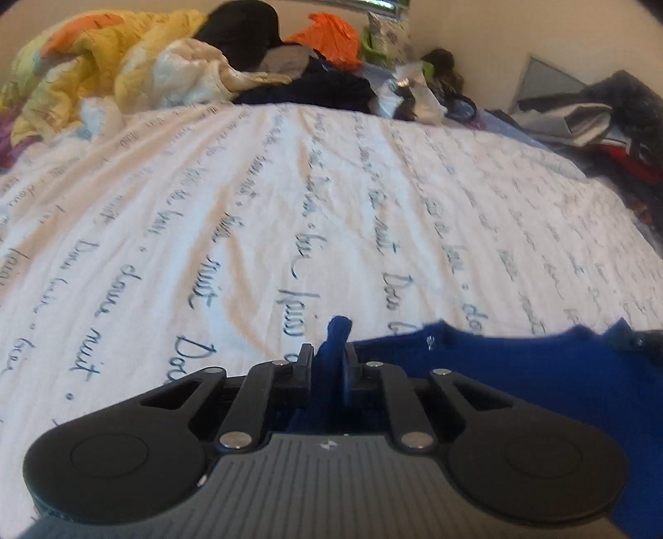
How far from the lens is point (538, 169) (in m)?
0.53

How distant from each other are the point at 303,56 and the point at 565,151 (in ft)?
4.59

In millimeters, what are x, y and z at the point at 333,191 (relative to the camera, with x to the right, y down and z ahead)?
(7, -89, 305)

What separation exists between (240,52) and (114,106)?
0.39m

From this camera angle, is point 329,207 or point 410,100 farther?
point 410,100

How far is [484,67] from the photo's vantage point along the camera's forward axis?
1885 mm

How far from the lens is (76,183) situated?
0.799 ft

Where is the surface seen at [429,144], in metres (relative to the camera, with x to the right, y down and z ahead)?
(0.173, -0.227, 0.467)

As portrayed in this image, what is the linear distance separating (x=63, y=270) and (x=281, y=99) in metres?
0.51

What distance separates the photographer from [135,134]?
1.080 ft

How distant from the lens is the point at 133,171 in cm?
28.6

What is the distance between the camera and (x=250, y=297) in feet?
0.65

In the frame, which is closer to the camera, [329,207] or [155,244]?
[155,244]

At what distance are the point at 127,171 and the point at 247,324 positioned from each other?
25.2 cm

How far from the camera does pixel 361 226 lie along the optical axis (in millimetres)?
269

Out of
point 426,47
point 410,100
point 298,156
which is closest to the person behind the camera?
point 298,156

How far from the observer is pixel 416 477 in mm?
48

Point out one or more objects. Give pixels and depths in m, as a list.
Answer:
- blue knit garment (518, 372): 0.165 m
